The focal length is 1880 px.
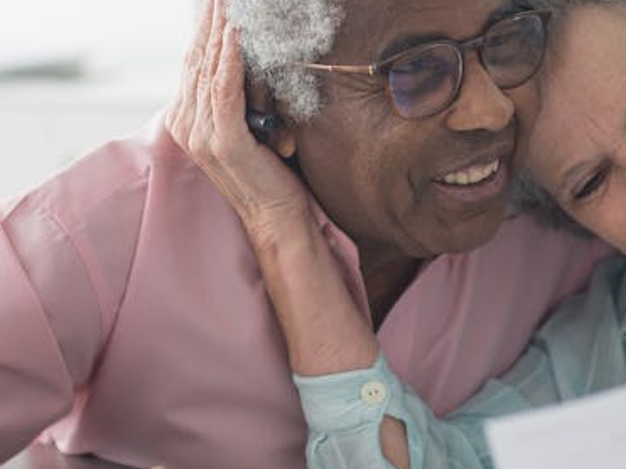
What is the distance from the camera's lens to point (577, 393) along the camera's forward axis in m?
1.82

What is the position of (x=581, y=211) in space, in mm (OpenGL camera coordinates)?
(248, 21, -1728)

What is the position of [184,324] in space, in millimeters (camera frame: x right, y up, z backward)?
(-116, -82, -1720)

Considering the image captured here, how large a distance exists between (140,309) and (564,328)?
430 mm

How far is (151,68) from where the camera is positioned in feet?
13.2

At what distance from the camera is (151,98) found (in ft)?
11.2

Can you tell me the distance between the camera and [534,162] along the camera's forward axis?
5.64 feet

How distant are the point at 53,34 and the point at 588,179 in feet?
8.61

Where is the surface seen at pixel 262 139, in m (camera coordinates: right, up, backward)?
(-0.05, 0.09, -1.73)

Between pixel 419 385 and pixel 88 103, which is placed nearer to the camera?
pixel 419 385

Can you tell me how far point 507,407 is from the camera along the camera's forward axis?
1.79 metres

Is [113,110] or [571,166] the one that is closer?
[571,166]

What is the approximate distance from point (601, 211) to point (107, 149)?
458mm

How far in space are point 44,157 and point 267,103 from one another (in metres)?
1.92

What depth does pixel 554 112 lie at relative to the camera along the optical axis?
66.7 inches

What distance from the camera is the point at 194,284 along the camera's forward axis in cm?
172

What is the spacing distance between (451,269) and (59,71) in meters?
2.11

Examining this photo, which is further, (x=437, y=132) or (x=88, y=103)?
(x=88, y=103)

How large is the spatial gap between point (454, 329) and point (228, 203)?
251 mm

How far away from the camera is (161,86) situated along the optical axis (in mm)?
3570

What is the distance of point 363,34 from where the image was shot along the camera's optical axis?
5.28 ft
